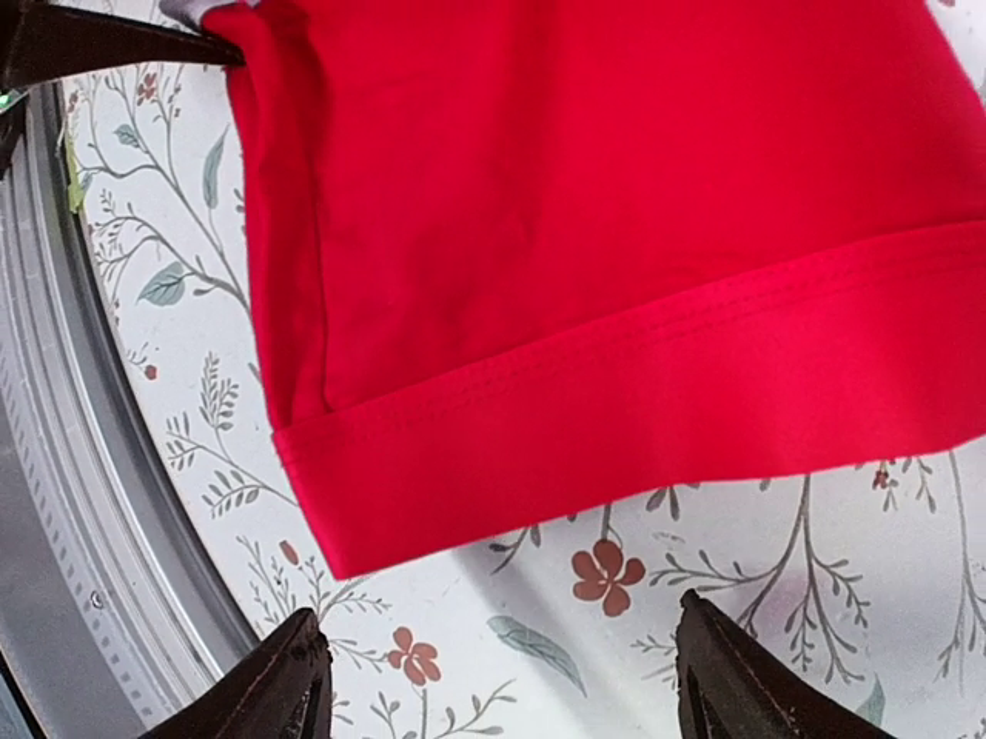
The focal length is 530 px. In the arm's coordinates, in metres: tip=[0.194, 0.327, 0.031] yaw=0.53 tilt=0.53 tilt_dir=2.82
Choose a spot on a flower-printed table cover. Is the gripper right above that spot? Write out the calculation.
Flower-printed table cover: pixel (532, 631)
Going straight down, the gripper lands at: (540, 581)
Gap right in the picture ≈ -0.002 m
Gap up in the picture ≈ -0.015 m
Picture right, in the arm's axes = (cos(yaw), sin(yaw)) = (cos(0.53), sin(0.53)) = (0.863, 0.506)
Picture up, in the arm's axes = (-sin(yaw), cos(yaw)) = (-0.506, 0.863)
Move = gap right × picture right + gap up × picture up = -0.002 × (0.863, 0.506) + (-0.015) × (-0.506, 0.863) = (0.006, -0.014) m
Target = tip + move = (0.194, 0.327) + (0.006, -0.014) = (0.200, 0.313) m
Length of the move = √(0.006² + (-0.014)²) = 0.015 m
Lined up (within 0.02 m)? 0.015 < 0.02, so yes
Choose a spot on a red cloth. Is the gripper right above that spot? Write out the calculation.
Red cloth: pixel (590, 253)
Going straight down, the gripper lands at: (540, 581)
Gap right in the picture ≈ 0.013 m
Gap up in the picture ≈ 0.074 m
Picture right, in the arm's axes = (cos(yaw), sin(yaw)) = (cos(0.53), sin(0.53)) = (0.863, 0.506)
Picture up, in the arm's axes = (-sin(yaw), cos(yaw)) = (-0.506, 0.863)
Move = gap right × picture right + gap up × picture up = 0.013 × (0.863, 0.506) + 0.074 × (-0.506, 0.863) = (-0.026, 0.070) m
Target = tip + move = (0.194, 0.327) + (-0.026, 0.070) = (0.168, 0.397) m
Length of the move = √((-0.026)² + 0.070²) = 0.075 m
Lined up (within 0.02 m)? 0.075 ≥ 0.02, so no
